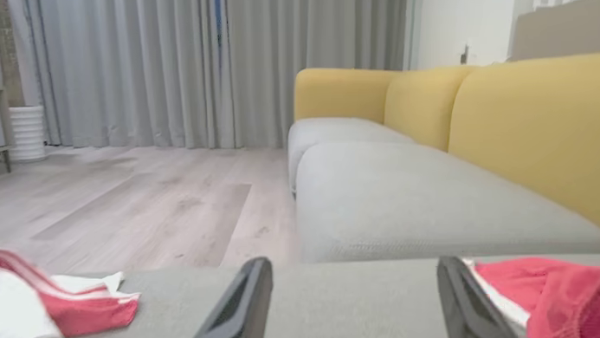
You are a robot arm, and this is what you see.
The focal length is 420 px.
Input: Is the spot at pixel [549, 328] set back farther from the camera than the spot at pixel [156, 19]?
Output: no
Input: what is distance between the spot at pixel [367, 318] and the spot at pixel [557, 252]
Output: 0.504 m
Input: Is it the case that the spot at pixel [558, 132] lies farther from the camera than the spot at pixel [557, 252]?
Output: yes
Input: Report the depth value at the spot at pixel [90, 97].
Output: 3.817 m
Input: Tell me how far into the scene the spot at pixel [349, 20] sits, measured from the camera.
Output: 3.754 m
